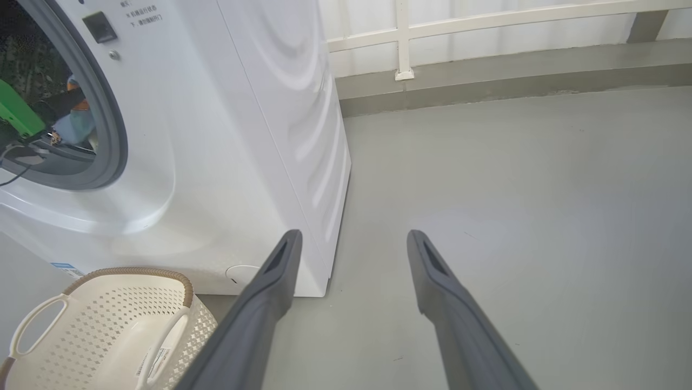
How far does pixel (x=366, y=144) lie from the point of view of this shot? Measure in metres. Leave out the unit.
0.81
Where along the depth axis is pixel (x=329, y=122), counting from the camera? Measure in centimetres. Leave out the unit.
52
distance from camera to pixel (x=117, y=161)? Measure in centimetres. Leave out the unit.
31
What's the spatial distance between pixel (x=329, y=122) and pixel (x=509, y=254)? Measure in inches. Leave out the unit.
16
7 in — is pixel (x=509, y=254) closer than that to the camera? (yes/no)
no
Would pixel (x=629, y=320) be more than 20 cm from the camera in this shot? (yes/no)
yes
